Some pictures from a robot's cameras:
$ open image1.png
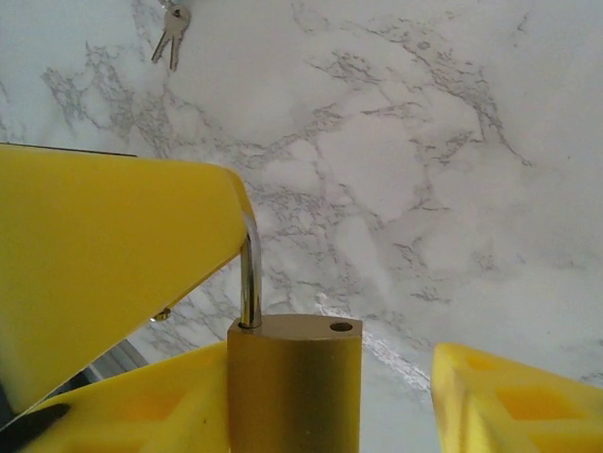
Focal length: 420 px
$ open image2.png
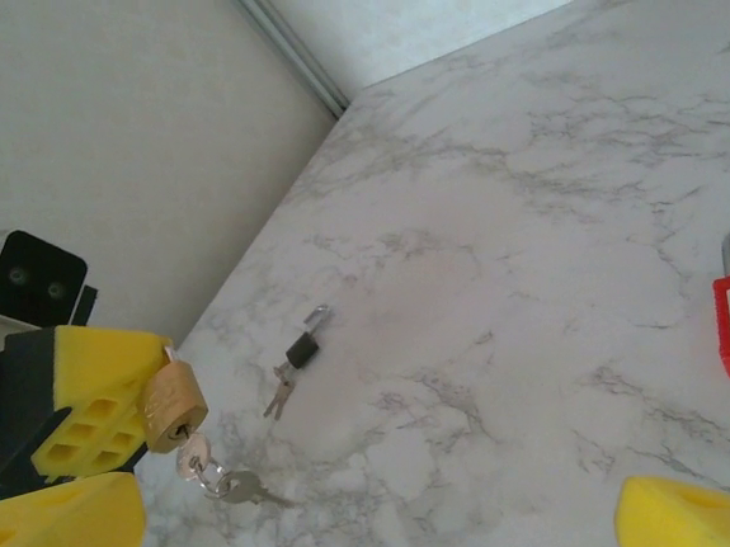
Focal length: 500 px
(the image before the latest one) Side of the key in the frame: left.
